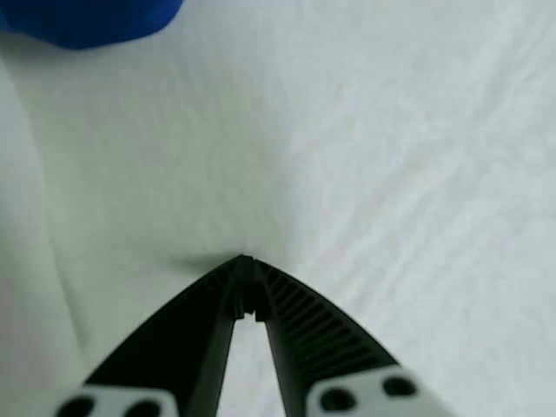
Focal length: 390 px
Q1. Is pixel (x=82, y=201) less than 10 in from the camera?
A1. Yes.

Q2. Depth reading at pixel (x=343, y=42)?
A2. Approx. 4.5 in.

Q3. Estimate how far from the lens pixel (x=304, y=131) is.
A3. Approx. 4.7 in.

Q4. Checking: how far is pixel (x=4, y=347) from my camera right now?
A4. Approx. 5.1 in.

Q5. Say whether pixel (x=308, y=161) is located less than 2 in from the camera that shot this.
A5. No.

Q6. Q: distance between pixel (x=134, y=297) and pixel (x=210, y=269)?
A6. Approx. 1.0 in.

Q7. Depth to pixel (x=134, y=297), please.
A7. Approx. 5.0 in.

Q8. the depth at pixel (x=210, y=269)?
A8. Approx. 5.0 in.

